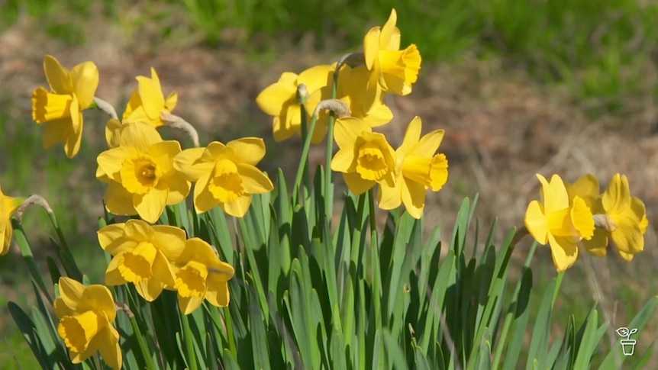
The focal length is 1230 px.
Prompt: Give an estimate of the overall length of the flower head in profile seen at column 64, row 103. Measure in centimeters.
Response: About 8.3 centimeters.

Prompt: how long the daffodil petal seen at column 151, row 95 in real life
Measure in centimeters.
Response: About 4.9 centimeters.

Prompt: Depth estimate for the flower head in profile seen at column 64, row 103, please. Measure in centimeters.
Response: About 114.1 centimeters.

